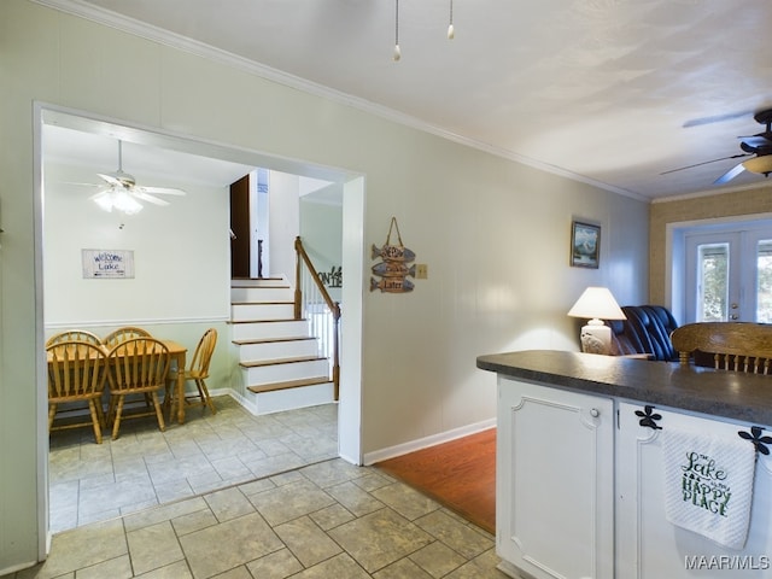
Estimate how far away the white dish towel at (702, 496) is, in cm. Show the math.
Edges: (717, 434), (718, 544)
True size ≈ 31.6 cm
Size in pixels = √((718 − 717)² + (544 − 434)²) = 110 px
Focal length ≈ 400 px
Depth = focal length × true size ÷ size in pixels = 400 × 31.6 ÷ 110 = 114.9 cm
